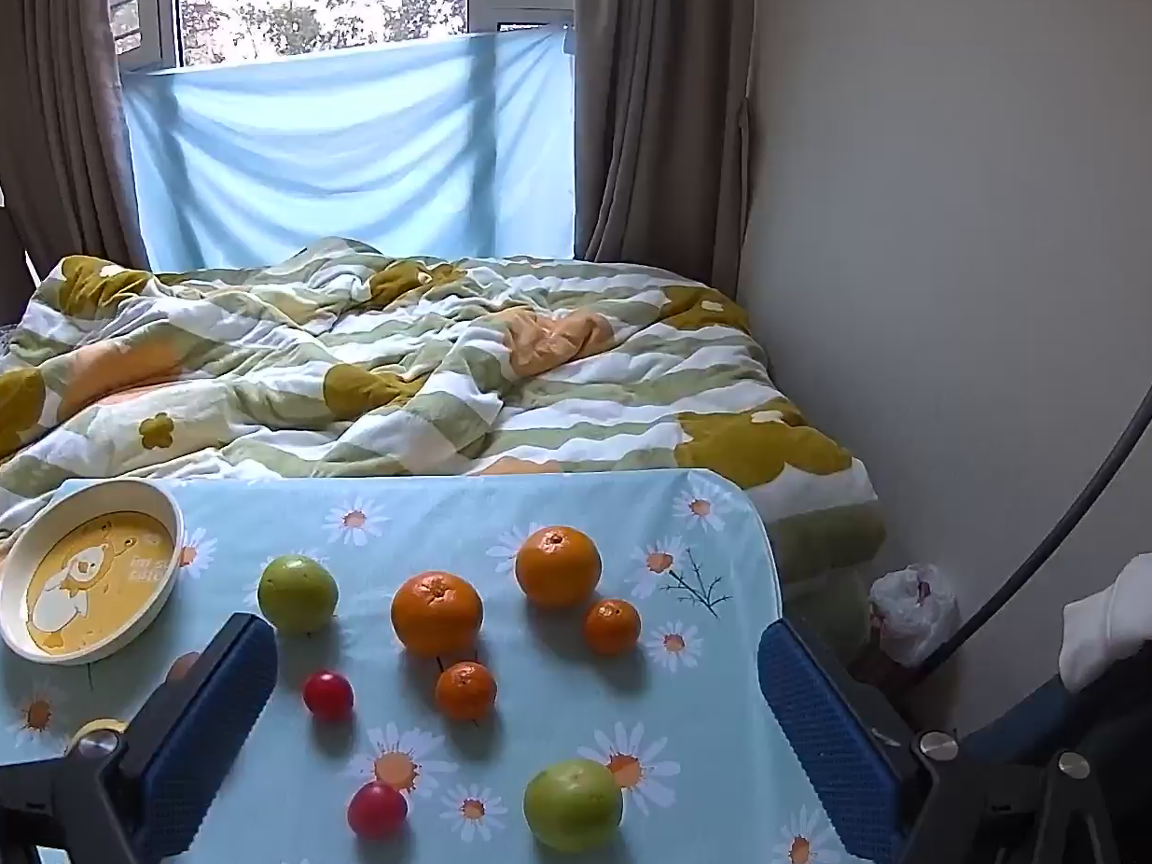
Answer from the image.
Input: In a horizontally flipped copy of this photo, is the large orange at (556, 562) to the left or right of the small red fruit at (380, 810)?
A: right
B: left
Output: B
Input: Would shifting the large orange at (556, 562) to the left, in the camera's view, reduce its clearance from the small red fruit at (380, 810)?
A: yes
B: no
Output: A
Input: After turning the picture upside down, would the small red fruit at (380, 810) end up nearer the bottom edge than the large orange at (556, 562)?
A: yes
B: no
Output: B
